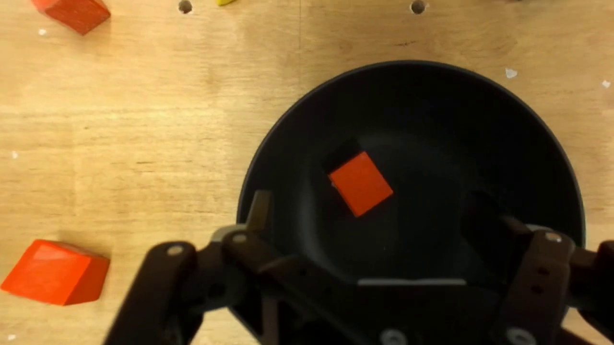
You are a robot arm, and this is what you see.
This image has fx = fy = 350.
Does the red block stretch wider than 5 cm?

No.

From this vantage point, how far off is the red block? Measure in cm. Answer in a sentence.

It's about 22.0 cm away.

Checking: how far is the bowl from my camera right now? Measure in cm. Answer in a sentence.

Its depth is about 20.0 cm.

